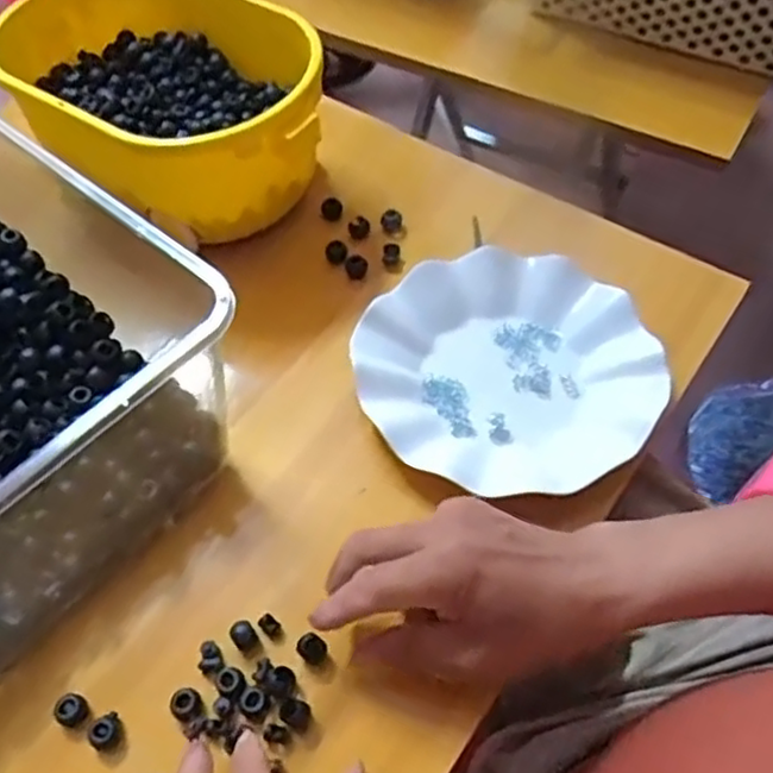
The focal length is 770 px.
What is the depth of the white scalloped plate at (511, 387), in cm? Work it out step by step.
Endpoints: (353, 371), (670, 371)
Actual span ≈ 19.8 cm
Span in the image = 670 - 353 = 317 px
Depth = focal length · actual span / span in the image = 770 · 19.8 / 317 = 48.1 cm
